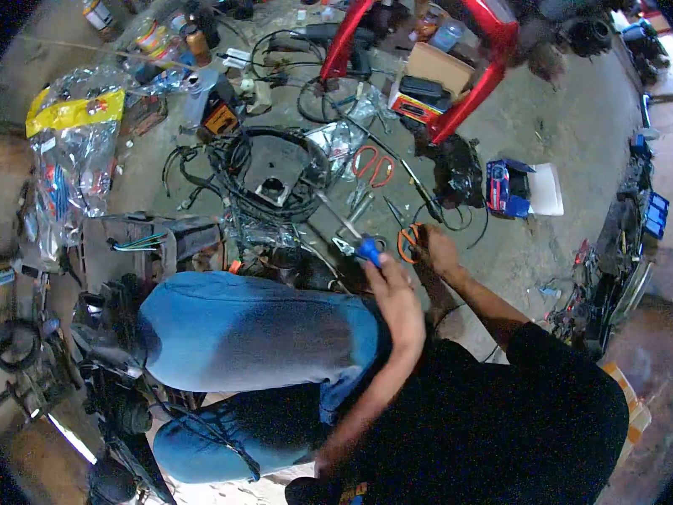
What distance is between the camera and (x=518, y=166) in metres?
0.57

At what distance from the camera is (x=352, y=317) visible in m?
0.36

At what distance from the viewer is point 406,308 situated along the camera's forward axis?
0.32 meters

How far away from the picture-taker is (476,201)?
646 millimetres

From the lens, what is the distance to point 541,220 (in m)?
0.67

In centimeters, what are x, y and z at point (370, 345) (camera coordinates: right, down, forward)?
(5.1, 14.3, 37.6)

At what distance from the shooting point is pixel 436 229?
59.5 centimetres

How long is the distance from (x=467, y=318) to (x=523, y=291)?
23.8 centimetres

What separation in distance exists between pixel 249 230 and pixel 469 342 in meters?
0.71

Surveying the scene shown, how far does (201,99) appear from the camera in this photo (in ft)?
1.23

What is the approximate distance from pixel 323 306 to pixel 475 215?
1.821 ft

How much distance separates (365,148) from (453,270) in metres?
0.36

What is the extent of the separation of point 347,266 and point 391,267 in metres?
0.28

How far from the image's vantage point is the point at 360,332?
0.37 meters

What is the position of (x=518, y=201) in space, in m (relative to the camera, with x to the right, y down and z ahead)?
(0.522, -0.150, 0.600)

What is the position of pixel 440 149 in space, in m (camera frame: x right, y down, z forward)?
(0.280, -0.280, 0.621)

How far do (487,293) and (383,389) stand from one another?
0.984 ft

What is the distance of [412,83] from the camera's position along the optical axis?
1.640 feet
